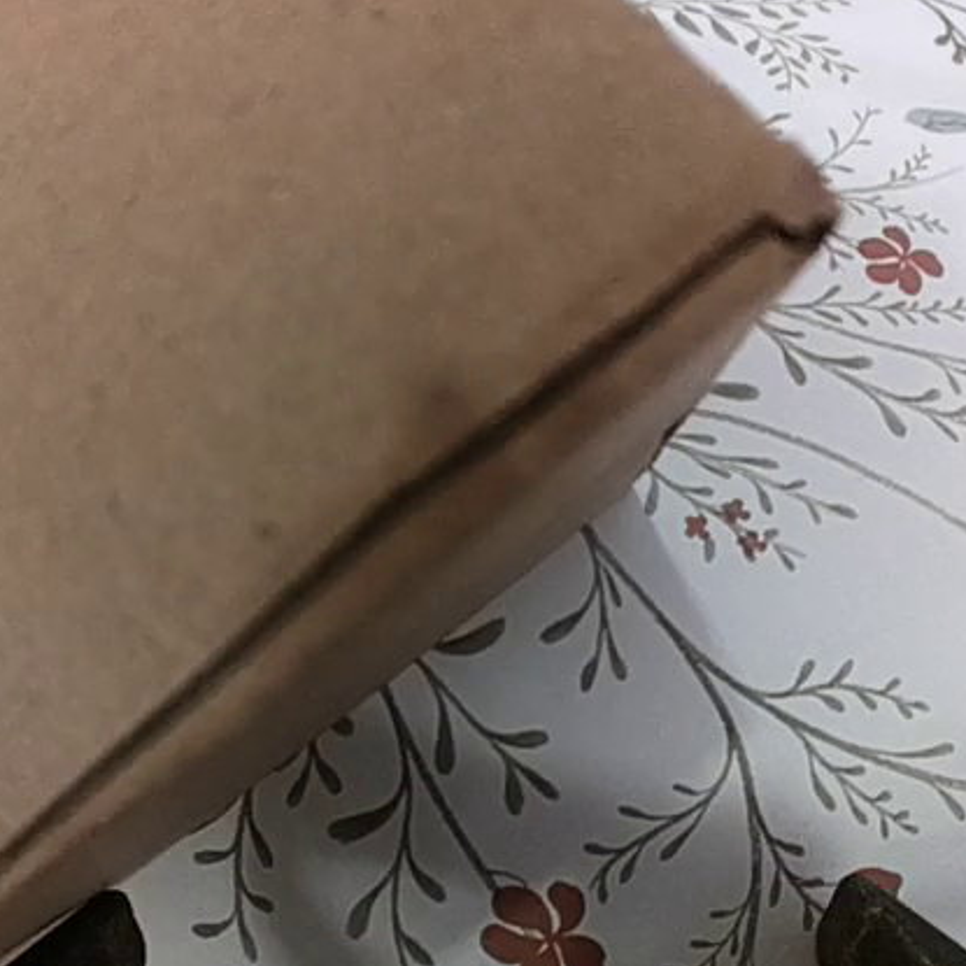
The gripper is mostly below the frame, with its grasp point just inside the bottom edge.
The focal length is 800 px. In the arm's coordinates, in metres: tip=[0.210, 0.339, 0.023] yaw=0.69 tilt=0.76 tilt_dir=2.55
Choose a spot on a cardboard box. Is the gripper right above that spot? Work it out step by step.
Cardboard box: pixel (192, 327)
Spot straight below the gripper: (505, 918)
Gap right in the picture: about -0.004 m
Gap up in the picture: about 0.054 m
Picture right, in the arm's axes = (cos(yaw), sin(yaw)) = (cos(0.69), sin(0.69)) = (0.771, 0.637)
Picture up, in the arm's axes = (-sin(yaw), cos(yaw)) = (-0.637, 0.771)
Move = gap right * picture right + gap up * picture up = -0.004 * (0.771, 0.637) + 0.054 * (-0.637, 0.771) = (-0.037, 0.039) m
Target = tip + move = (0.210, 0.339) + (-0.037, 0.039) = (0.173, 0.378) m
Distance to move = sqrt((-0.037)^2 + 0.039^2) = 0.054 m
Lined up (within 0.02 m)? 0.054 >= 0.02, so no
